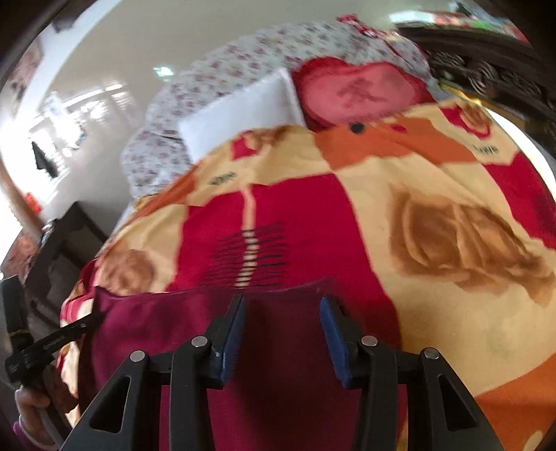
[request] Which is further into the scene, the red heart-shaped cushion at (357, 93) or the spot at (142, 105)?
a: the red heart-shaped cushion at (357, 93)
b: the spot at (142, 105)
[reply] b
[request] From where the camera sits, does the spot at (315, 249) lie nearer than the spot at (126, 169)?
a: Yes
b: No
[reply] a
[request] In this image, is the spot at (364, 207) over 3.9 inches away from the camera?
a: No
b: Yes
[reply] b
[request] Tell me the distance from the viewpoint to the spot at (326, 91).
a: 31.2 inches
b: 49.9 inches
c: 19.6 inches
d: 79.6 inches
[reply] c
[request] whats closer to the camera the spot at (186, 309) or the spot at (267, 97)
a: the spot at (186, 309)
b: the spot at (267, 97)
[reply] a
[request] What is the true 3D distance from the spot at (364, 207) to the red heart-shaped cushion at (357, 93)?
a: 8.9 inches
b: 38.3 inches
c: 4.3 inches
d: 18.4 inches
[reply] d
